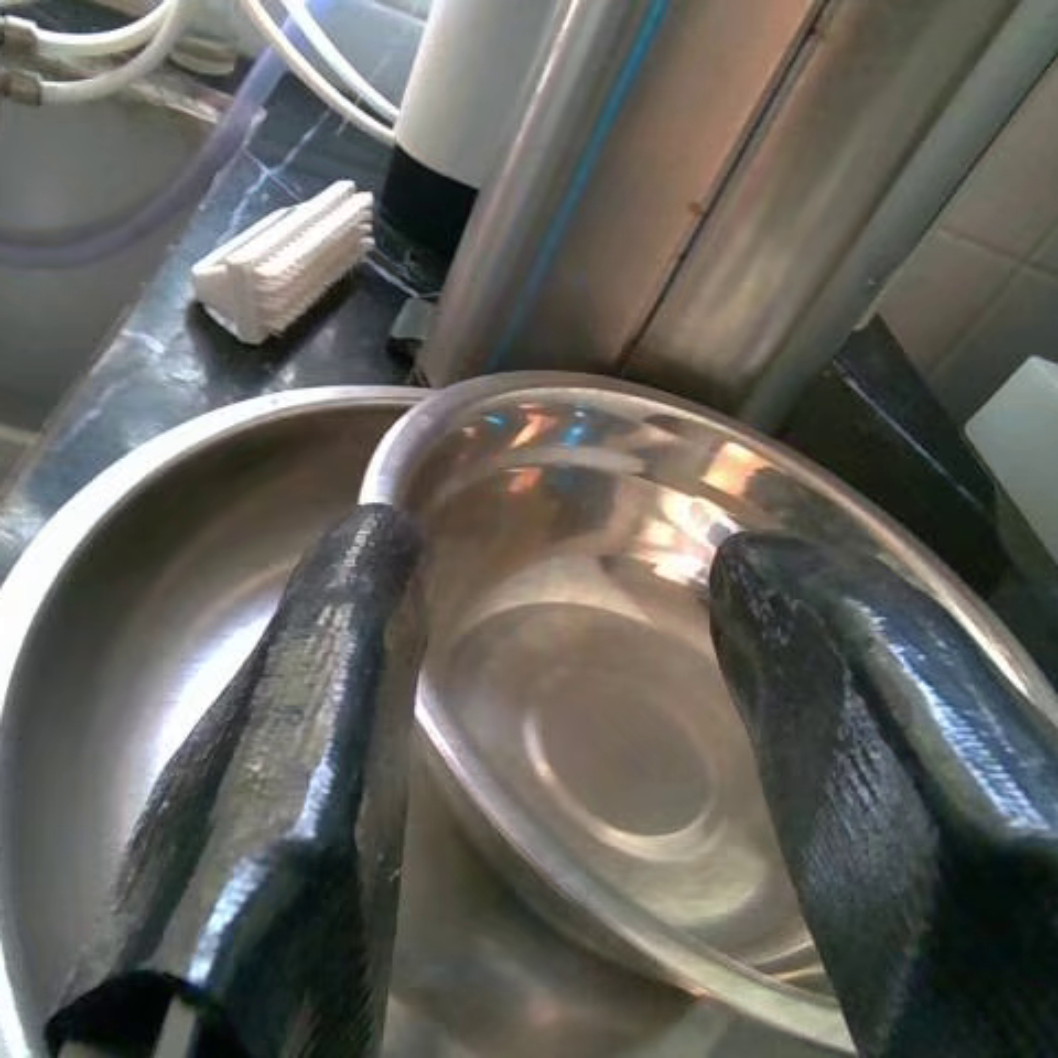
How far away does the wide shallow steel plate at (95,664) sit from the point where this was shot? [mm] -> 150 millimetres.
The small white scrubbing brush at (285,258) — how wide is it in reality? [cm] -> 3.0 centimetres.
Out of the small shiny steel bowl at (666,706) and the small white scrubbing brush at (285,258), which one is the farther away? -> The small white scrubbing brush.
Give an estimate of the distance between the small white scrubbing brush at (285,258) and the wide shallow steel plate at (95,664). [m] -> 0.151 metres.
